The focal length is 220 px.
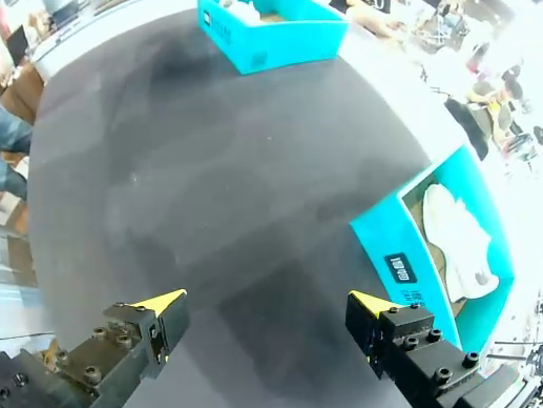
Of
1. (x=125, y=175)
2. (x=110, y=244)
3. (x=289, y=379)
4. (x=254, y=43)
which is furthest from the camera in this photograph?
(x=254, y=43)

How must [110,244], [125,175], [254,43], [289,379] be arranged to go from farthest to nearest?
[254,43] → [125,175] → [110,244] → [289,379]

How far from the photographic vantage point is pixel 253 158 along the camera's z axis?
15.55 inches

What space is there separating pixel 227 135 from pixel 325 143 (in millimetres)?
194

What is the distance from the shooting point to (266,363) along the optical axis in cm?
28.6

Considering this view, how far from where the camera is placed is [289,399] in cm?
26.5

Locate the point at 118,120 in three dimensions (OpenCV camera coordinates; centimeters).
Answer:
(-34.7, -19.5, 38.8)

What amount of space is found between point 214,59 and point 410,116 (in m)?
0.57

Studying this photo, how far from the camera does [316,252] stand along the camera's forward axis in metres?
0.35

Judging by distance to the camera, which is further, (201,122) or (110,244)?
(201,122)

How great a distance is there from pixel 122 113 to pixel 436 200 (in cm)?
70.4

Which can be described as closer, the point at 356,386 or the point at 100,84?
the point at 356,386

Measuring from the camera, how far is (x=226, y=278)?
0.32 meters

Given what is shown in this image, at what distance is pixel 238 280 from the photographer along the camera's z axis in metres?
0.33

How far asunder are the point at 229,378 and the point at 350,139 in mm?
511

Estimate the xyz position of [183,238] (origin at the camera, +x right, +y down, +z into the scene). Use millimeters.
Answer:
(-142, 54, 333)

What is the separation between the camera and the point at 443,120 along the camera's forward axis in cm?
56.3

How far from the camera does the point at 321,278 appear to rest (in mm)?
342

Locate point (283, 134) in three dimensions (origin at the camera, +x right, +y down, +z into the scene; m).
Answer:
(0.023, -0.138, 0.421)

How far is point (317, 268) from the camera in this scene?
0.35 metres

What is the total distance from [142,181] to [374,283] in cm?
46.1

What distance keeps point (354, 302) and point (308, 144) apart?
0.36m
